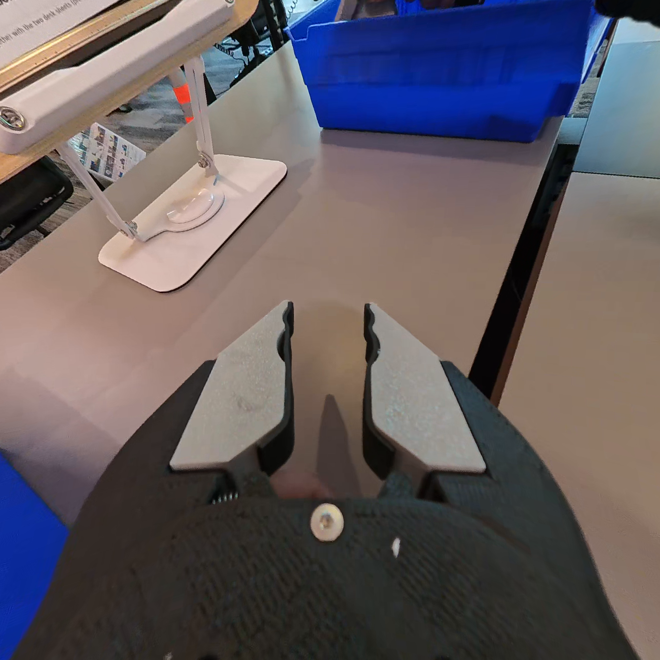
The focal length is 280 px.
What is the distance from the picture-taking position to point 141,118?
2991 mm

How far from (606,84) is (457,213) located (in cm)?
24.6

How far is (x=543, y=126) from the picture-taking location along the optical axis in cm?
28.7

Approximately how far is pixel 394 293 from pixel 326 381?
90 millimetres

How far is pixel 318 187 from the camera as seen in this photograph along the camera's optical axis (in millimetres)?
321

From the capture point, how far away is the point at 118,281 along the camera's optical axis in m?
0.31

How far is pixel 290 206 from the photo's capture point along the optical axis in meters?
0.31

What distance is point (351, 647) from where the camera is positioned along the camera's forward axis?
37 mm

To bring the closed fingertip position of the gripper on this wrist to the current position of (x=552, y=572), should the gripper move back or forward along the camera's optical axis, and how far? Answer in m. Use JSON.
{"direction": "back", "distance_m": 0.105}

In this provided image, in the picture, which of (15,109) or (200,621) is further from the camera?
(15,109)

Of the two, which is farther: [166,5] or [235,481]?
[166,5]

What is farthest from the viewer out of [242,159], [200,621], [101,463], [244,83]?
[244,83]

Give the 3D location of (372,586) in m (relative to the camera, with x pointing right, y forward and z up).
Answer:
(0.007, 0.043, -0.039)

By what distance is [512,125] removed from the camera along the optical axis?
10.76 inches

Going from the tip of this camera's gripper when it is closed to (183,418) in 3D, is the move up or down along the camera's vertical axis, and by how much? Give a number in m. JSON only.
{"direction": "down", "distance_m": 0.038}

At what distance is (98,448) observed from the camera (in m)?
0.21

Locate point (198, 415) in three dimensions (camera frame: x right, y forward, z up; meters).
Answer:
(-0.035, 0.074, -0.023)

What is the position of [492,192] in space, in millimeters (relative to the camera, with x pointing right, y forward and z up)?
(150, 256, 127)

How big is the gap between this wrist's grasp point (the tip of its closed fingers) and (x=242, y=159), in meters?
0.34

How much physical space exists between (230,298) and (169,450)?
8.33 inches

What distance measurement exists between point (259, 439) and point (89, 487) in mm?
218

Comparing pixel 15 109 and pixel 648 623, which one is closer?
pixel 648 623

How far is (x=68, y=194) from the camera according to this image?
1.38 m

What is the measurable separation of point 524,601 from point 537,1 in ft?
1.12

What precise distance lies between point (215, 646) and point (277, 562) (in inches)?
0.45

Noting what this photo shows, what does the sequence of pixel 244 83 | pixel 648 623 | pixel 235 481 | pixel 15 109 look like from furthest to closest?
1. pixel 244 83
2. pixel 15 109
3. pixel 648 623
4. pixel 235 481

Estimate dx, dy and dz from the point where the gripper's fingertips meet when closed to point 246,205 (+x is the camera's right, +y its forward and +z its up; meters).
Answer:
(-0.098, 0.175, 0.132)
